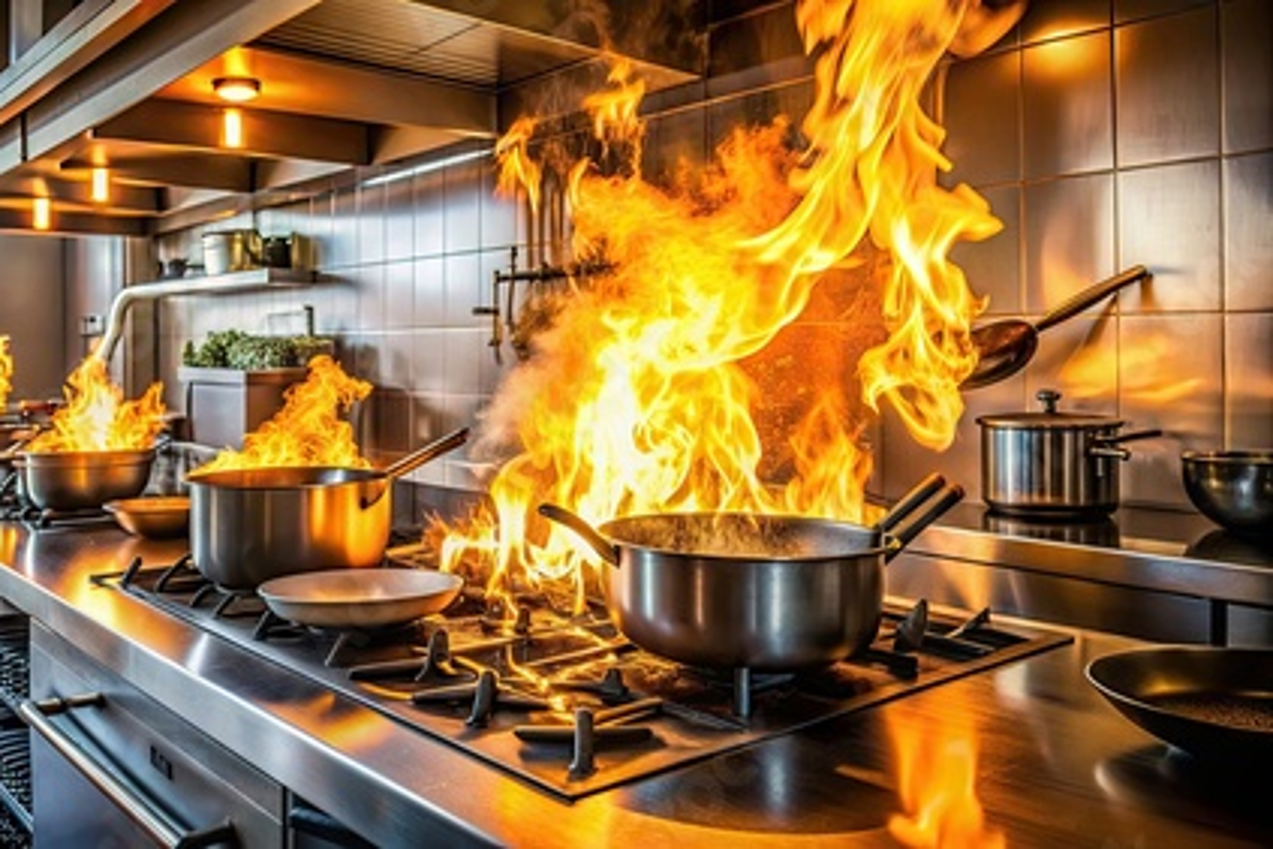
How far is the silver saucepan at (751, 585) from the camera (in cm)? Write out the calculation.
Opposite edges: (540, 516), (959, 487)
True size ≈ 37.5 cm
Apparent size = sqrt((959 - 540)^2 + (516 - 487)^2) = 420 px
Focal length ≈ 1100 px
Distance = focal length * true size / apparent size = 1100 * 37.5 / 420 = 98.2 cm
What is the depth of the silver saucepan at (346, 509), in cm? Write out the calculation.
Opposite edges: (188, 484), (467, 438)
True size ≈ 37.8 cm
Apparent size = sqrt((467 - 188)^2 + (484 - 438)^2) = 283 px
Distance = focal length * true size / apparent size = 1100 * 37.8 / 283 = 146.9 cm
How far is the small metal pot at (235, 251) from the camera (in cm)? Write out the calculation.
Opposite edges: (201, 249), (262, 249)
True size ≈ 21.8 cm
Apparent size = 262 - 201 = 61 px
Distance = focal length * true size / apparent size = 1100 * 21.8 / 61 = 393.1 cm
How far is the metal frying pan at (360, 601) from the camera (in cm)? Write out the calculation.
Opposite edges: (257, 593), (463, 585)
True size ≈ 24.4 cm
Apparent size = sqrt((463 - 257)^2 + (593 - 585)^2) = 206 px
Distance = focal length * true size / apparent size = 1100 * 24.4 / 206 = 130.3 cm
